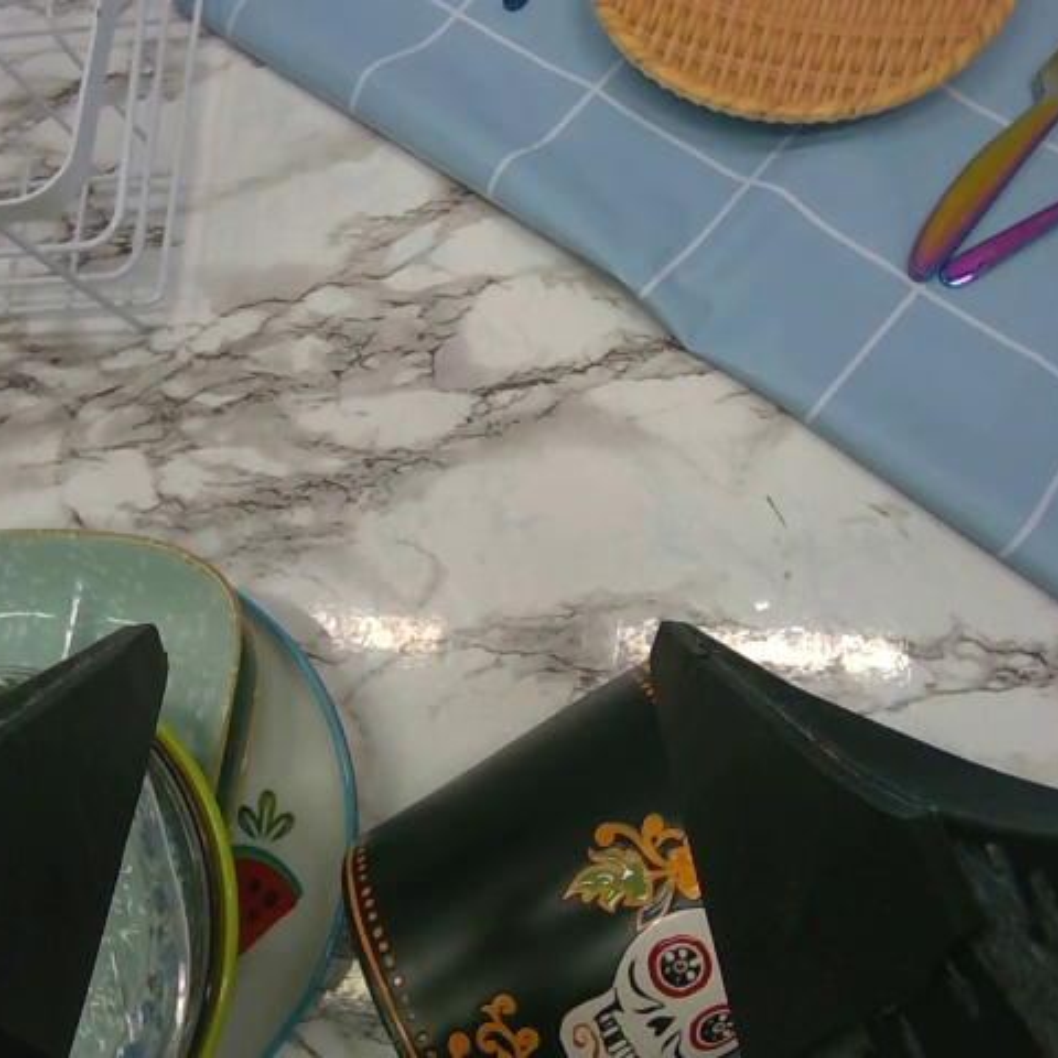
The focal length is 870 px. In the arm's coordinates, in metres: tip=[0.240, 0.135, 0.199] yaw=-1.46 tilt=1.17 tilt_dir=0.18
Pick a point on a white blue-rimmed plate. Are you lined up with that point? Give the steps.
White blue-rimmed plate: at (296, 816)
Spot straight below the gripper: (504, 726)
Error right in the image ~ -0.073 m
Error up in the image ~ -0.032 m
Image right, in the arm's axes = (cos(yaw), sin(yaw)) = (cos(-1.46), sin(-1.46)) = (0.111, -0.994)
Image up, in the arm's axes = (-sin(yaw), cos(yaw)) = (0.994, 0.111)
Move = error right * image right + error up * image up = -0.073 * (0.111, -0.994) + (-0.032) * (0.994, 0.111) = (-0.040, 0.069) m
Target = tip + move = (0.240, 0.135) + (-0.040, 0.069) = (0.200, 0.204) m
Distance to move = sqrt((-0.040)**2 + 0.069**2) = 0.080 m
Lined up (within 0.02 m)? 0.080 >= 0.02, so no
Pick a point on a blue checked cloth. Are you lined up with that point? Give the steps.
Blue checked cloth: at (763, 236)
Spot straight below the gripper: (504, 726)
Error right in the image ~ 0.113 m
Error up in the image ~ 0.192 m
Image right, in the arm's axes = (cos(yaw), sin(yaw)) = (cos(-1.46), sin(-1.46)) = (0.111, -0.994)
Image up, in the arm's axes = (-sin(yaw), cos(yaw)) = (0.994, 0.111)
Move = error right * image right + error up * image up = 0.113 * (0.111, -0.994) + 0.192 * (0.994, 0.111) = (0.203, -0.091) m
Target = tip + move = (0.240, 0.135) + (0.203, -0.091) = (0.443, 0.044) m
Distance to move = sqrt(0.203**2 + (-0.091)**2) = 0.222 m
Lined up (within 0.02 m)? 0.222 >= 0.02, so no
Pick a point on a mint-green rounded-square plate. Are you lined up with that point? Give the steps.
Mint-green rounded-square plate: at (14, 600)
Spot straight below the gripper: (504, 726)
Error right in the image ~ -0.172 m
Error up in the image ~ 0.043 m
Image right, in the arm's axes = (cos(yaw), sin(yaw)) = (cos(-1.46), sin(-1.46)) = (0.111, -0.994)
Image up, in the arm's axes = (-sin(yaw), cos(yaw)) = (0.994, 0.111)
Move = error right * image right + error up * image up = -0.172 * (0.111, -0.994) + 0.043 * (0.994, 0.111) = (0.024, 0.176) m
Target = tip + move = (0.240, 0.135) + (0.024, 0.176) = (0.264, 0.311) m
Distance to move = sqrt(0.024**2 + 0.176**2) = 0.178 m
Lined up (within 0.02 m)? 0.178 >= 0.02, so no
